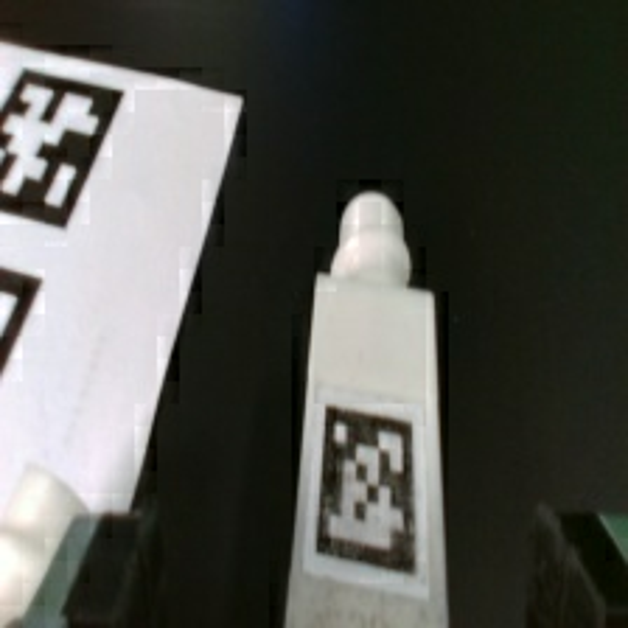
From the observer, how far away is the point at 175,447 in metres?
0.130

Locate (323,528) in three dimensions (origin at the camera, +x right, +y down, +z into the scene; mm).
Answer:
(1, 25, 90)

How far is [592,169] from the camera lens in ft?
0.599

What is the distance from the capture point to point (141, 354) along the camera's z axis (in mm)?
142

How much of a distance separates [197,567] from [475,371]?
0.091 metres

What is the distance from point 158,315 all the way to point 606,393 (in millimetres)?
146

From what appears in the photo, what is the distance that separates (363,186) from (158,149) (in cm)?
8.3

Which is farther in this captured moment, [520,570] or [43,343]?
[43,343]

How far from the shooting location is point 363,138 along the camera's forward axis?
0.185 metres

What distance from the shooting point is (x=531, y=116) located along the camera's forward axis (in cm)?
19.5

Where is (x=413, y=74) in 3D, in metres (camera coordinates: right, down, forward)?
(0.044, -0.061, 0.204)

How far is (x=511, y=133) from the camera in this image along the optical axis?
190 millimetres

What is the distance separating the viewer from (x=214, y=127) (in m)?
0.185

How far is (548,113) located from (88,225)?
0.190 meters

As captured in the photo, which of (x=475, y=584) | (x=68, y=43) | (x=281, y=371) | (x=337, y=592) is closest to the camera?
(x=337, y=592)

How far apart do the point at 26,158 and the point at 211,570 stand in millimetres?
126

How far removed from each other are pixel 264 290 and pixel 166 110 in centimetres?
7.2

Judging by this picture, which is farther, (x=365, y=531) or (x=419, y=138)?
(x=419, y=138)

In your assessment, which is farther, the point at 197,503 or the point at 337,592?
the point at 197,503

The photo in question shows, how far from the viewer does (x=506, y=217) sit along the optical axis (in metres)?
0.170

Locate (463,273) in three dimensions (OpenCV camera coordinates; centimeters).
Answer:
(5.2, -0.7, 15.9)

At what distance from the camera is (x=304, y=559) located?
0.287 feet

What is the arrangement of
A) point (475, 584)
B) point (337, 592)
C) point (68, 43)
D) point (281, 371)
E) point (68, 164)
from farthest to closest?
point (68, 43), point (68, 164), point (281, 371), point (475, 584), point (337, 592)
